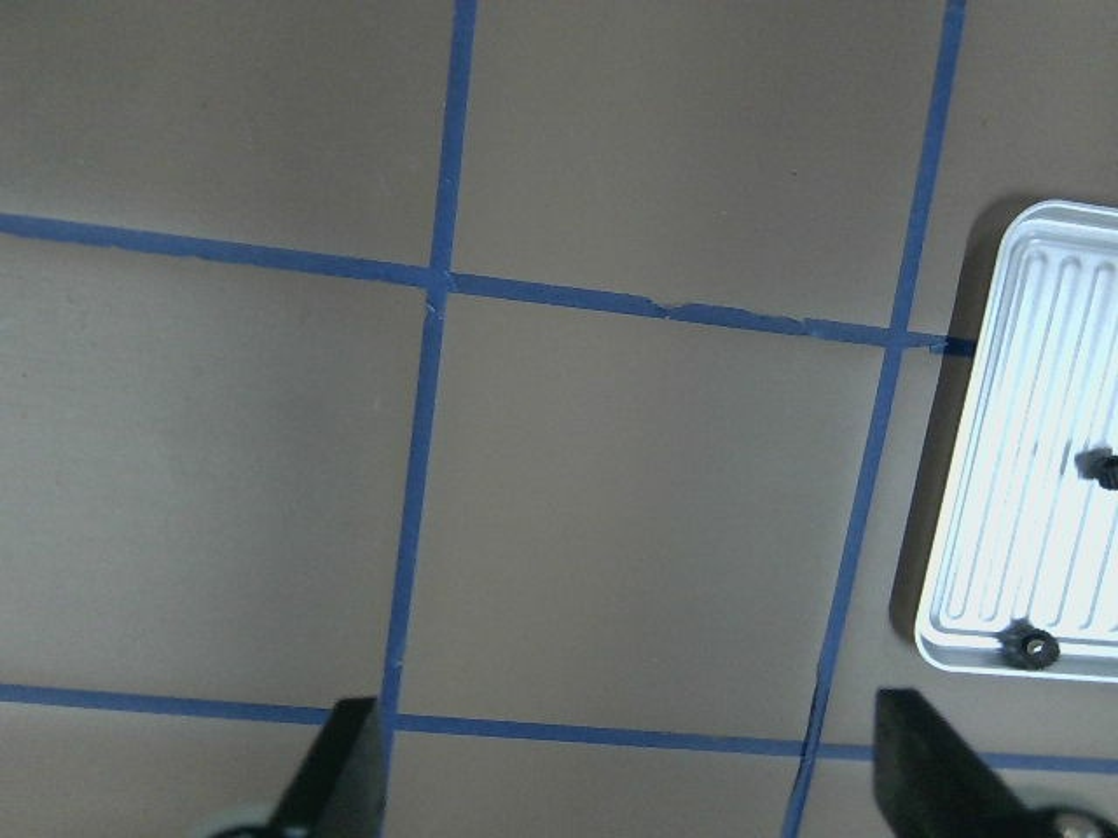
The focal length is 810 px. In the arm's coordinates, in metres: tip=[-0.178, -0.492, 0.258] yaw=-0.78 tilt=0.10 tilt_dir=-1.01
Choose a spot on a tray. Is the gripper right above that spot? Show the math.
Tray: pixel (1033, 437)
Going straight down, the gripper lands at: (537, 463)
Error right in the image ≈ 0.274 m
Error up in the image ≈ 0.003 m
Image right, in the arm's axes = (cos(yaw), sin(yaw)) = (cos(-0.78), sin(-0.78)) = (0.711, -0.703)
Image up, in the arm's axes = (-sin(yaw), cos(yaw)) = (0.703, 0.711)
Move = error right · image right + error up · image up = 0.274 · (0.711, -0.703) + 0.003 · (0.703, 0.711) = (0.197, -0.190) m
New position = tip + move = (-0.178, -0.492) + (0.197, -0.190) = (0.019, -0.682) m
Distance to move = √(0.197² + (-0.190)²) = 0.274 m
Lined up (within 0.02 m)? 0.274 ≥ 0.02, so no
